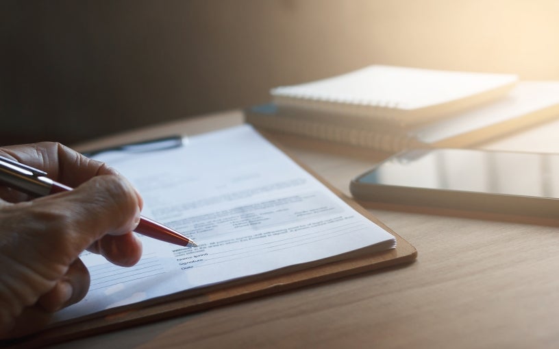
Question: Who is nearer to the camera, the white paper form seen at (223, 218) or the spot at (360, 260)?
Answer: the spot at (360, 260)

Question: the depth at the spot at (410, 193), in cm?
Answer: 60.4 cm

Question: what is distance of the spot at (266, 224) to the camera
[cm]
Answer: 58.1 cm

